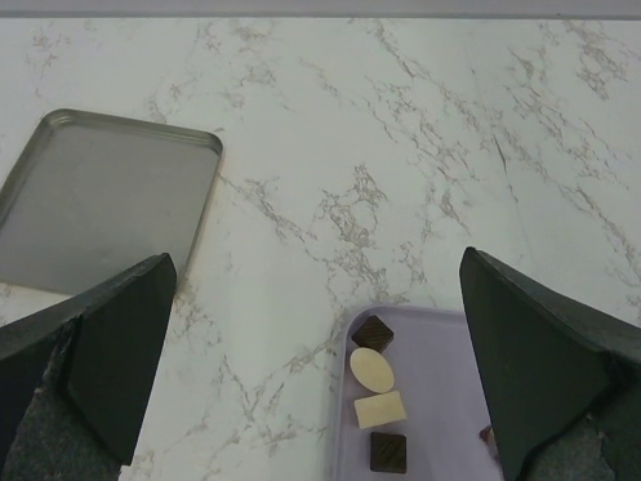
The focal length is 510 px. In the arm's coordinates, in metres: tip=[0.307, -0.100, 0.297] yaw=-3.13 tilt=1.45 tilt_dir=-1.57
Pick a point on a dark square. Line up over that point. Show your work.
Dark square: at (388, 458)
Where the gripper would land: (291, 425)
Gap right in the image ≈ 0.072 m
Gap up in the image ≈ -0.024 m
Image right, in the arm's axes = (cos(yaw), sin(yaw)) = (cos(-3.13), sin(-3.13)) = (-1.000, -0.012)
Image up, in the arm's axes = (-sin(yaw), cos(yaw)) = (0.012, -1.000)
Move = gap right * image right + gap up * image up = 0.072 * (-1.000, -0.012) + (-0.024) * (0.012, -1.000) = (-0.072, 0.023) m
Target = tip + move = (0.307, -0.100) + (-0.072, 0.023) = (0.235, -0.077) m
Length of the move = sqrt((-0.072)^2 + 0.023^2) = 0.076 m
Lined up already (within 0.02 m)? 0.076 >= 0.02, so no
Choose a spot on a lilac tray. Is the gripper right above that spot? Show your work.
Lilac tray: at (452, 475)
Where the gripper would land: (291, 425)
Gap right in the image ≈ 0.122 m
Gap up in the image ≈ -0.034 m
Image right, in the arm's axes = (cos(yaw), sin(yaw)) = (cos(-3.13), sin(-3.13)) = (-1.000, -0.012)
Image up, in the arm's axes = (-sin(yaw), cos(yaw)) = (0.012, -1.000)
Move = gap right * image right + gap up * image up = 0.122 * (-1.000, -0.012) + (-0.034) * (0.012, -1.000) = (-0.122, 0.033) m
Target = tip + move = (0.307, -0.100) + (-0.122, 0.033) = (0.185, -0.067) m
Length of the move = sqrt((-0.122)^2 + 0.033^2) = 0.126 m
Lined up (within 0.02 m)? 0.126 >= 0.02, so no
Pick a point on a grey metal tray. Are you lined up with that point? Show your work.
Grey metal tray: at (102, 194)
Where the gripper would land: (291, 425)
Gap right in the image ≈ -0.184 m
Gap up in the image ≈ 0.201 m
Image right, in the arm's axes = (cos(yaw), sin(yaw)) = (cos(-3.13), sin(-3.13)) = (-1.000, -0.012)
Image up, in the arm's axes = (-sin(yaw), cos(yaw)) = (0.012, -1.000)
Move = gap right * image right + gap up * image up = -0.184 * (-1.000, -0.012) + 0.201 * (0.012, -1.000) = (0.186, -0.199) m
Target = tip + move = (0.307, -0.100) + (0.186, -0.199) = (0.493, -0.299) m
Length of the move = sqrt(0.186^2 + (-0.199)^2) = 0.272 m
Lined up (within 0.02 m)? 0.272 >= 0.02, so no
